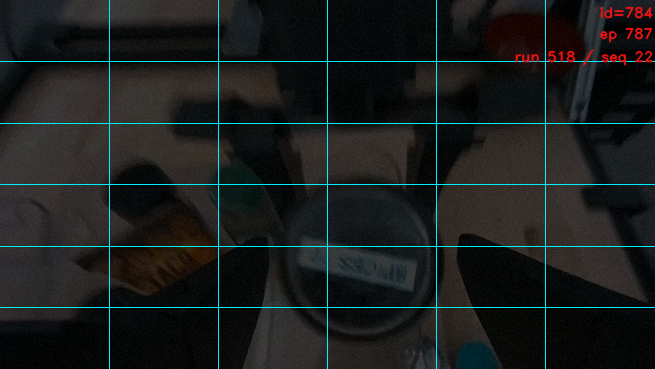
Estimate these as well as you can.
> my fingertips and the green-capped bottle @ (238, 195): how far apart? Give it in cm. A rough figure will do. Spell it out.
fifteen centimetres
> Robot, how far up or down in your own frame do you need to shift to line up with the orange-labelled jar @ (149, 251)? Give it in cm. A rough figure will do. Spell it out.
down six centimetres
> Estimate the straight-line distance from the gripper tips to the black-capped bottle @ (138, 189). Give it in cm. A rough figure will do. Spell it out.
nineteen centimetres
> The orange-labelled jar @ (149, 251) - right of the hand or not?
no
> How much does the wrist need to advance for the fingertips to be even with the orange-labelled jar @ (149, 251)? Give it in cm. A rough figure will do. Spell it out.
ten centimetres
